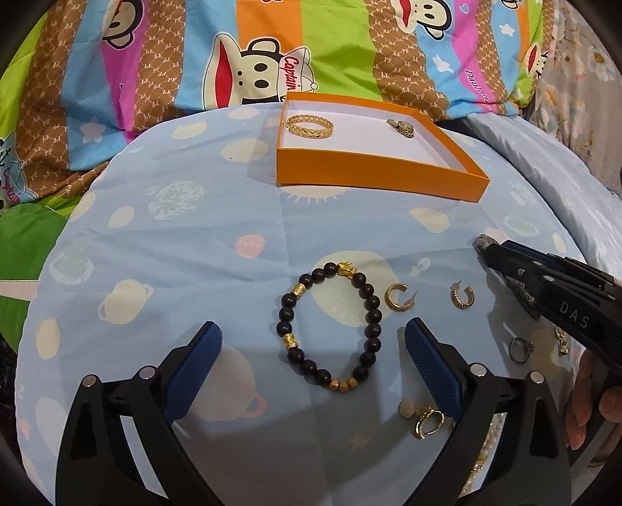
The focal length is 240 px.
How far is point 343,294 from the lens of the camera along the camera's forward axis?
0.437 ft

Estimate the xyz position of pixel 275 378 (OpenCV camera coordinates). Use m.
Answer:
(-0.017, 0.060, 0.102)

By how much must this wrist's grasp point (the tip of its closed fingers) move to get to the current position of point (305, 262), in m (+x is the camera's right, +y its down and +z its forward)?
(-0.003, -0.029, 0.014)

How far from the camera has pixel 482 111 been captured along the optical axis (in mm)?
397

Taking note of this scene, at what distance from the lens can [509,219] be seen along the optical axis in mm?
197

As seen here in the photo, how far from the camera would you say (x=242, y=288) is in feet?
0.43

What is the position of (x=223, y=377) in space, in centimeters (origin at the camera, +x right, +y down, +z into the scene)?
(-4.3, 6.1, 10.0)

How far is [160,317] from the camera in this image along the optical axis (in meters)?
0.11

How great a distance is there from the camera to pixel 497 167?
0.28 m

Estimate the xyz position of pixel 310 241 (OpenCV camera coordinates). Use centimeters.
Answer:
(0.0, -0.7, 15.5)

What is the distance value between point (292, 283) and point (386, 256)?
6.4 cm

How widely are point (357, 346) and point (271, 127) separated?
26.5 centimetres

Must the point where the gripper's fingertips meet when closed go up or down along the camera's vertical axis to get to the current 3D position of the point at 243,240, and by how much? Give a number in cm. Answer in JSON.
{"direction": "up", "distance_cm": 4.3}

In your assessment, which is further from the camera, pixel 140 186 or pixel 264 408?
pixel 140 186

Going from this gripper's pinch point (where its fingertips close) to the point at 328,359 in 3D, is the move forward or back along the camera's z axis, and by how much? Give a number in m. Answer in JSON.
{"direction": "back", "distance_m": 0.020}

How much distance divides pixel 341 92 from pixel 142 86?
1.377 feet

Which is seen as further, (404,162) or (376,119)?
(376,119)

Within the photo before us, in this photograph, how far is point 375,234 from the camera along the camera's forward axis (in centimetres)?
16.2

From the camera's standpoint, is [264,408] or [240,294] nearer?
[264,408]

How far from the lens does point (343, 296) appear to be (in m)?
0.13

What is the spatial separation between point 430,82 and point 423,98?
2.85 inches

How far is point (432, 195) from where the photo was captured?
19.9cm

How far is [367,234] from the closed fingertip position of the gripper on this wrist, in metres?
0.07

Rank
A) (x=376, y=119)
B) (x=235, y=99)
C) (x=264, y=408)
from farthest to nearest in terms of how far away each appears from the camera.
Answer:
(x=235, y=99) > (x=376, y=119) > (x=264, y=408)

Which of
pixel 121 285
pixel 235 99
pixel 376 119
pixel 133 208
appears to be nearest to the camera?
pixel 121 285

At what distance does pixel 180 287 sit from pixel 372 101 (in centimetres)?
35.3

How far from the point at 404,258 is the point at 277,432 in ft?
0.42
